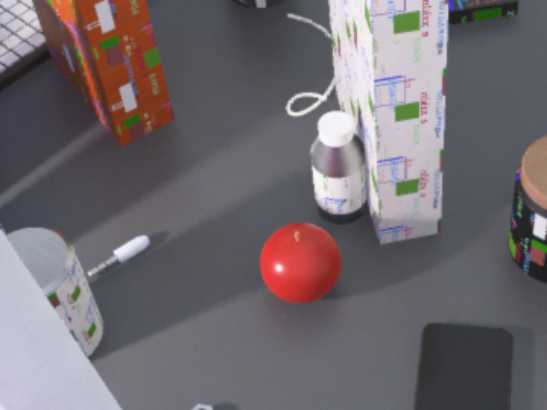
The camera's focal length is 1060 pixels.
Quick one: depth of the bottle near x=339, y=170? I need it in centimeters.
92.1 cm.
Is the separation between the box near x=386, y=31 and the camera under 40 cm?
No.
Find the depth of the spot at pixel x=333, y=117. I need it in centimeters.
91.4 cm.
Let me know the depth of the spot at pixel x=342, y=196. I need it in centimeters.
94.7 cm.
Find the distance between the spot at pixel x=344, y=223 and the camera. I need it in centimeters.
97.8 cm.
